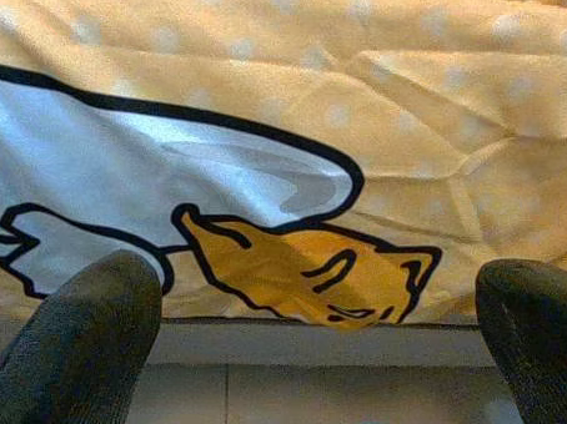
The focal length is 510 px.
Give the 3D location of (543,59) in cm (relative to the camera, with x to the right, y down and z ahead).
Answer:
(10.3, -6.0, 20.1)

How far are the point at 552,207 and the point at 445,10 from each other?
0.358 feet

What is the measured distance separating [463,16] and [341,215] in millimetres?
93

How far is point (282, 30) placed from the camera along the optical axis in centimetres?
19.0

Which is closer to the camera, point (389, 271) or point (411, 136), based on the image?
point (411, 136)

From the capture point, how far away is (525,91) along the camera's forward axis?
0.206 metres

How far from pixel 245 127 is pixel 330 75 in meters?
0.039

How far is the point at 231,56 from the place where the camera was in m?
0.191

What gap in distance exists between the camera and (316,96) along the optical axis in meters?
0.198

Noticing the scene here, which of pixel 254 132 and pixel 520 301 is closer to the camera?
pixel 520 301

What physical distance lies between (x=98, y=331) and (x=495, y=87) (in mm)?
186

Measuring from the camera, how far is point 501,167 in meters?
0.222

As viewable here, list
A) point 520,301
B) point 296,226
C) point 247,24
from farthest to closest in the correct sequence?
point 296,226
point 247,24
point 520,301

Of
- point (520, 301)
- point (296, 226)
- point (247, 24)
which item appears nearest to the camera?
point (520, 301)

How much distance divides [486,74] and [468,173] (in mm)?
43

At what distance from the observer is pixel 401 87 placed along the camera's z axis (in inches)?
7.87

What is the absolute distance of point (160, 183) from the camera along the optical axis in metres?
0.217

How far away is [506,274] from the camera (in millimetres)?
94

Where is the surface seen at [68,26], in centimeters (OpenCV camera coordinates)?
(-7.8, -6.7, 18.4)

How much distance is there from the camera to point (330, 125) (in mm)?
202

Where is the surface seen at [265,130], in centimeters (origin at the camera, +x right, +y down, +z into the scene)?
(-0.7, -3.2, 20.2)

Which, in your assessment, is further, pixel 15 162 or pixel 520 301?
pixel 15 162

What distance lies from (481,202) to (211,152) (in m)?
0.124
